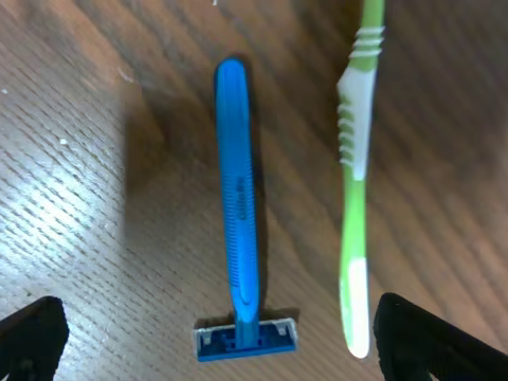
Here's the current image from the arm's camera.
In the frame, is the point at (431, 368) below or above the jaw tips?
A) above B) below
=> B)
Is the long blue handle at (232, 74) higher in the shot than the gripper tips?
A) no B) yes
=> B)
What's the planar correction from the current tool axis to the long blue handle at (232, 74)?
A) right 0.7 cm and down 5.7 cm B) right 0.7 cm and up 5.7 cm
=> B)
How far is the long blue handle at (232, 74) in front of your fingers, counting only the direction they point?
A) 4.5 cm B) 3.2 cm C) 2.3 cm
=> A)
